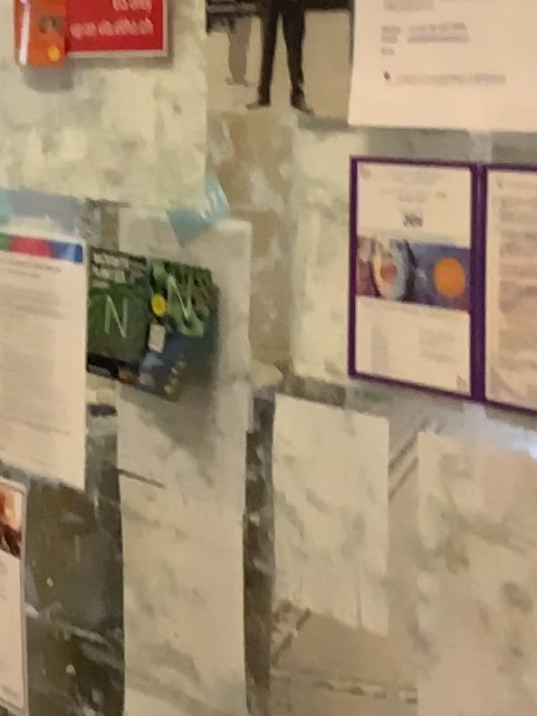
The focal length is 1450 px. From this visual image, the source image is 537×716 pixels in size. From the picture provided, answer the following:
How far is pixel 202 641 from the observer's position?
64.3 inches

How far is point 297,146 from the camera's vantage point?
1396 millimetres

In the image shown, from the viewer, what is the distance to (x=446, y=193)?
1.27 metres

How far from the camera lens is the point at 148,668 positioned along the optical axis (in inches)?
67.7

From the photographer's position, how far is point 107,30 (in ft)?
5.24

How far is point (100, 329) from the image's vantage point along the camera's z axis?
165 cm

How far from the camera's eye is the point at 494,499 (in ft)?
4.31

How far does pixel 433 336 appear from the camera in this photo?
131cm

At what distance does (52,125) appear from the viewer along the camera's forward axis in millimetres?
1725
